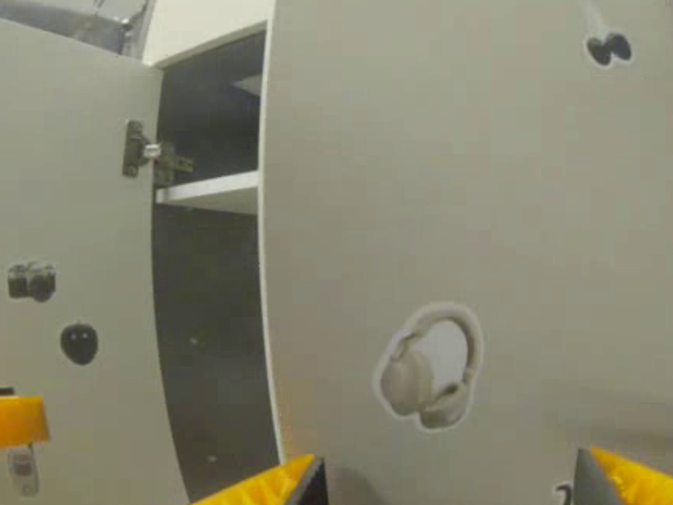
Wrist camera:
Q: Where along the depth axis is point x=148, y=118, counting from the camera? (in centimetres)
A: 47.6
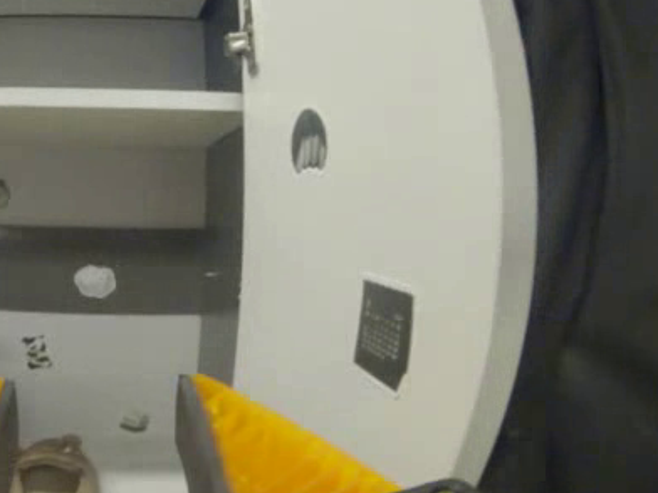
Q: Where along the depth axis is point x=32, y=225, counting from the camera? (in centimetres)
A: 55.7
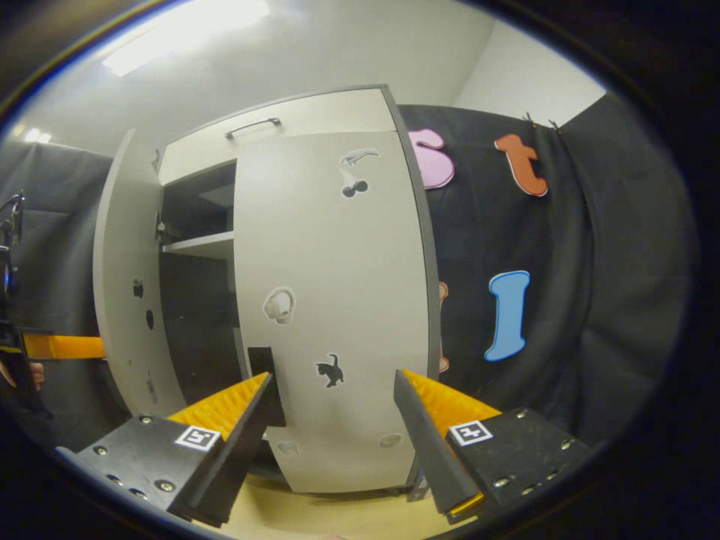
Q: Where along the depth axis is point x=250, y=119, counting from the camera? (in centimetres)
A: 35.5
